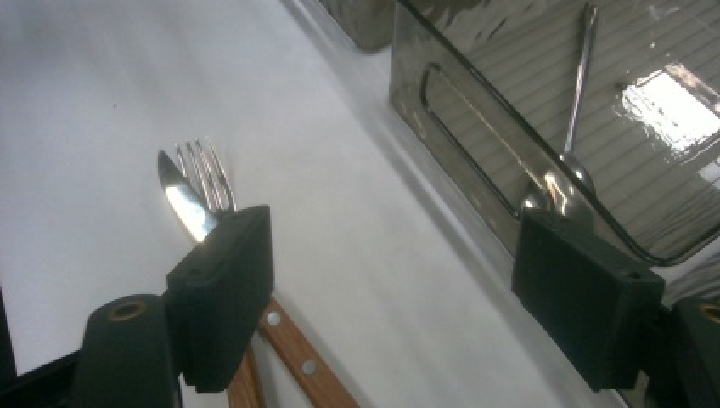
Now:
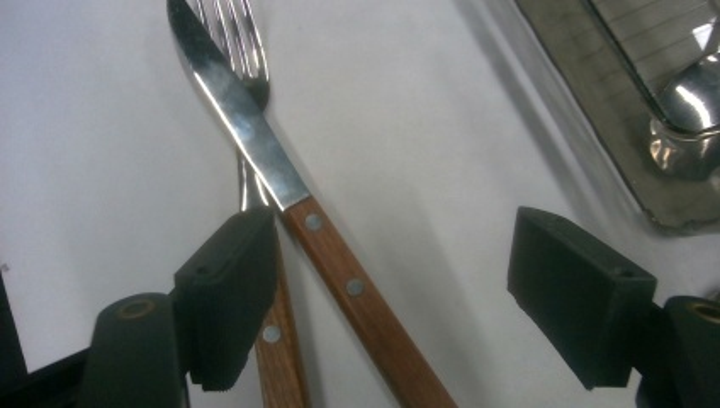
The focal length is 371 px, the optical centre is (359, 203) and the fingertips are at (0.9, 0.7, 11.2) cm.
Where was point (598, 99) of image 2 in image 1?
[485, 197]
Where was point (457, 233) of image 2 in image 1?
[391, 314]
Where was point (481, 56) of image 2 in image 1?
[395, 175]
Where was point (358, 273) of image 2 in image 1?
[312, 356]
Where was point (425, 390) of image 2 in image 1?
out of view
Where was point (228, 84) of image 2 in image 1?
[205, 219]
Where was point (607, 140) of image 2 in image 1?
[494, 227]
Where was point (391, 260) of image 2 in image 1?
[340, 342]
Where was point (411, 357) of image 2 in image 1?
out of view
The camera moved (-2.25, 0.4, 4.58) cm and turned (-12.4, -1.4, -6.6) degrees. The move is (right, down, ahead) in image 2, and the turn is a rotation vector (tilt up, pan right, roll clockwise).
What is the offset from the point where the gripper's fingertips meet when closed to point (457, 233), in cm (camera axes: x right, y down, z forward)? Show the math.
Match in image 1: (391, 314)
Lens distortion: small
Corrected for the turn = (391, 314) rotated by (12.4, 1.4, 6.6) degrees = (391, 234)
Parallax in x = 391 - 457 = -66 px
Pixels from centre = 391 - 359 = 32 px
Depth = (focal length * move right - pixels from centre * move ahead) / parallax = (371 * (-2.25) - 32 * 4.58) / (-66) = (-834.75 - 146.56) / (-66) = -981.31 / (-66) = 14.9 cm
Right of the camera = (x - centre x) * depth / focal length = (457 - 359) * 14.9 / 371 = 3.9 cm
Down from the camera = (y - centre y) * depth / focal length = (233 - 203) * 14.9 / 371 = 1.2 cm
From the fingertips = (right, down, depth) - fingertips = (3.9, 1.2, 14.9) - (0.9, 0.7, 11.2) = (3.0, 0.5, 3.7) cm
Would the fingertips close on that exact spot? no
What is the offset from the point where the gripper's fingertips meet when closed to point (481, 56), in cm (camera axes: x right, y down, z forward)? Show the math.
Match in image 1: (395, 175)
Lens distortion: small
Corrected for the turn = (395, 175) rotated by (12.4, 1.4, 6.6) degrees = (414, 97)
Parallax in x = 414 - 481 = -67 px
Pixels from centre = 414 - 359 = 55 px
Depth = (focal length * move right - pixels from centre * move ahead) / parallax = (371 * (-2.25) - 55 * 4.58) / (-67) = (-834.75 - 251.9) / (-67) = -1086.65 / (-67) = 16.2 cm
Right of the camera = (x - centre x) * depth / focal length = (481 - 359) * 16.2 / 371 = 5.3 cm
Down from the camera = (y - centre y) * depth / focal length = (56 - 203) * 16.2 / 371 = -6.4 cm
From the fingertips = (right, down, depth) - fingertips = (5.3, -6.4, 16.2) - (0.9, 0.7, 11.2) = (4.4, -7.1, 5.0) cm
Would the fingertips close on that exact spot? no
